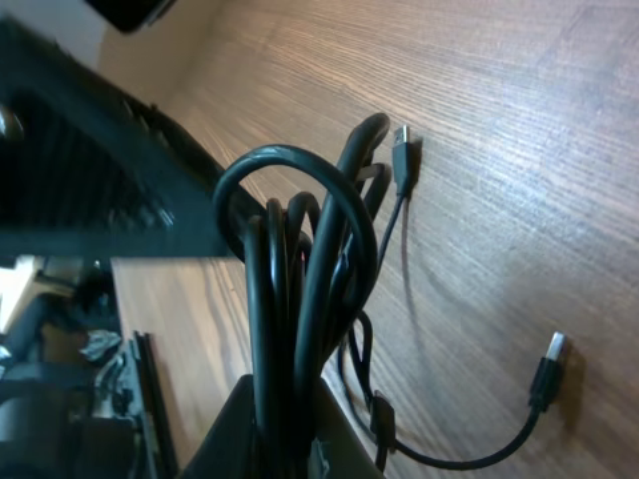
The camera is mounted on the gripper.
[request] In this picture, how far from the camera is the spot at column 15, row 361? Use a full sentence.
[reply] The picture puts the spot at column 15, row 361 at a depth of 78 inches.
[request] what is distance of the spot at column 77, row 269 to the camera
Use a full sentence.
[reply] In camera coordinates, the spot at column 77, row 269 has a depth of 85 inches.
[request] Which of the spot at column 427, row 24 and the spot at column 222, row 288 is at the greater distance from the camera? Use a full sentence.
[reply] Depth comparison of the spot at column 427, row 24 and the spot at column 222, row 288: the farther is the spot at column 222, row 288.
[request] What depth does the camera see the spot at column 35, row 331 at? Use a full sentence.
[reply] Measured from the camera, the spot at column 35, row 331 is 79 inches away.
[request] How far does the camera sit from the spot at column 309, row 55? Use a full sentence.
[reply] The range from the camera to the spot at column 309, row 55 is 18 inches.
